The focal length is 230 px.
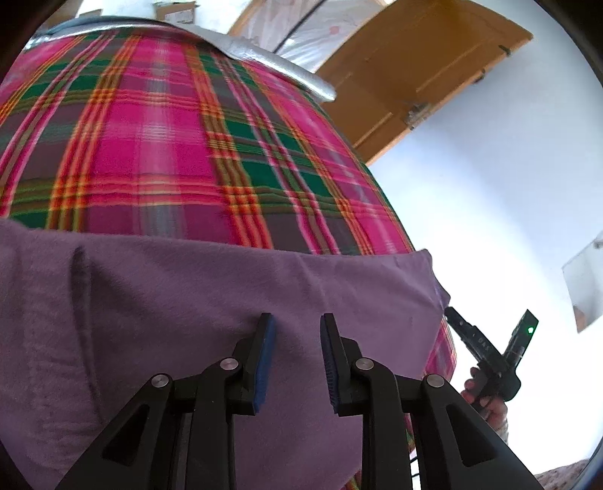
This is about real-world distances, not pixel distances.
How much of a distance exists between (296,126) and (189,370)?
346 mm

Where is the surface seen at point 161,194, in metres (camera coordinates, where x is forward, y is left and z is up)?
(0.130, 0.092, 0.042)

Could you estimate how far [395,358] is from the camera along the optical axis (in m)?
0.19

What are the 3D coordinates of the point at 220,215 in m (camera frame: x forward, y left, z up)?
(0.154, 0.055, 0.030)

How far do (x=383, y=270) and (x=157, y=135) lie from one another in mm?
250

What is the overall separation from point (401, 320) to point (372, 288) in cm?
5.9

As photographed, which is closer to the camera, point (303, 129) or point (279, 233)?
point (279, 233)

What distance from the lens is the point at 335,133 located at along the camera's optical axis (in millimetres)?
434

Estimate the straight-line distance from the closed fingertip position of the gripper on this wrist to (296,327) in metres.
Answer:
0.009

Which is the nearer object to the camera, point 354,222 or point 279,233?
point 279,233

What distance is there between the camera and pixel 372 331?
7.36 inches

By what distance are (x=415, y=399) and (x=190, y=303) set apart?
0.10 metres

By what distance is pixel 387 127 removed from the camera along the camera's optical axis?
3.376 ft

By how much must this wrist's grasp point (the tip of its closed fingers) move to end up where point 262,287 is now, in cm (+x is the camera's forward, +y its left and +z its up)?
(0.2, 2.1, 1.8)

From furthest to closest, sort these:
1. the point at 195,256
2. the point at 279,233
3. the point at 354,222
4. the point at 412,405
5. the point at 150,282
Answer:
the point at 354,222
the point at 279,233
the point at 195,256
the point at 150,282
the point at 412,405

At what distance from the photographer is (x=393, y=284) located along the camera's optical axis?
0.779 feet

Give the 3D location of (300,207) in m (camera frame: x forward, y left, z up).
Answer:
(0.216, -0.001, 0.048)

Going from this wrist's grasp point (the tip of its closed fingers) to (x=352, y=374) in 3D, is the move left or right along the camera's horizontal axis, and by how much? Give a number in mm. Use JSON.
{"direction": "right", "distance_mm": 20}

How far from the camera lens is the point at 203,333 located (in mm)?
101

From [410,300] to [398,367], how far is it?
8.9 cm

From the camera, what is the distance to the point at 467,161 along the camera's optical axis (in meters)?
0.94

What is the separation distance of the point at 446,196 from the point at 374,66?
93.7 centimetres

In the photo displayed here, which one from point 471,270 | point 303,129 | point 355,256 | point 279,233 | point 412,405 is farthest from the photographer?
point 471,270

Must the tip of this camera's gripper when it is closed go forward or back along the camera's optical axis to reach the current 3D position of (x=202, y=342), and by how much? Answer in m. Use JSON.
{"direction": "back", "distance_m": 0.031}

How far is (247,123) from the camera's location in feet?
0.78

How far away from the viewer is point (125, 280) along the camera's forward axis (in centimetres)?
8.1

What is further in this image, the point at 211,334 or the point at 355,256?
the point at 355,256
